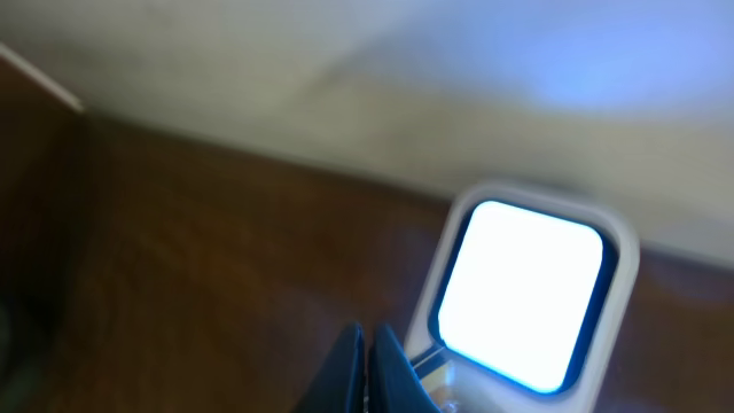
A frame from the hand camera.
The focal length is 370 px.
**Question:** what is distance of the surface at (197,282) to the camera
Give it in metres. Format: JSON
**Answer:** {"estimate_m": 0.365}

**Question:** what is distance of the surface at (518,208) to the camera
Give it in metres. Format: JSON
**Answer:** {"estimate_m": 0.191}

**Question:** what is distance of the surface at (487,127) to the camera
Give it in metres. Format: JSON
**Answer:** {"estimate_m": 0.235}

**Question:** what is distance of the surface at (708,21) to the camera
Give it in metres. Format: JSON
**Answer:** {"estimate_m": 0.134}

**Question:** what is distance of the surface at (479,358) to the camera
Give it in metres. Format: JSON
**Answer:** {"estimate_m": 0.182}

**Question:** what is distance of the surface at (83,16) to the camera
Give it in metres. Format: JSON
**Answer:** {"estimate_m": 0.365}

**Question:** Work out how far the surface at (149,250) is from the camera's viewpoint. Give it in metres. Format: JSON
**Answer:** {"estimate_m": 0.415}

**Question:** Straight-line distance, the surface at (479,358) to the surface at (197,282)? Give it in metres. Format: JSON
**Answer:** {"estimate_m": 0.287}

